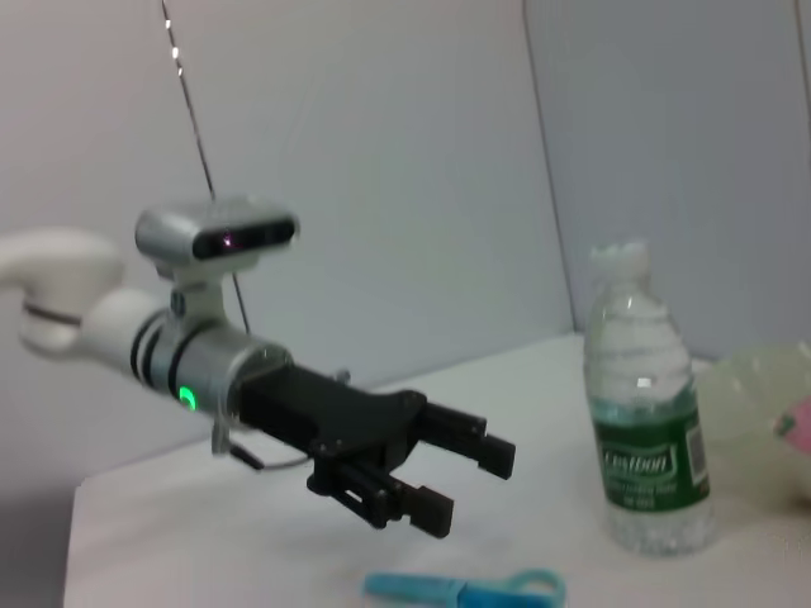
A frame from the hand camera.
[request] Checking: how far is the bottle located at (643,432) from my camera right now?
[reply] approx. 41.7 cm
[request] Could you tell me the width of the bottle located at (643,432)?
[reply] approx. 5.7 cm
[request] How long is it, the bottle located at (643,432)?
[reply] approx. 17.5 cm
